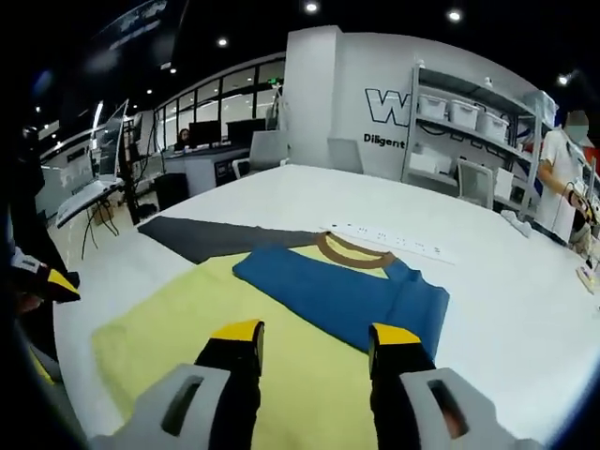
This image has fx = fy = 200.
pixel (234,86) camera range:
2.96 metres
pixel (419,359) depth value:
0.06 metres
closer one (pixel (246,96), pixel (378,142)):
Pixel (378,142)
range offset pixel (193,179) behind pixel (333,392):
1.80 metres
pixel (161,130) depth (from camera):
4.35 metres
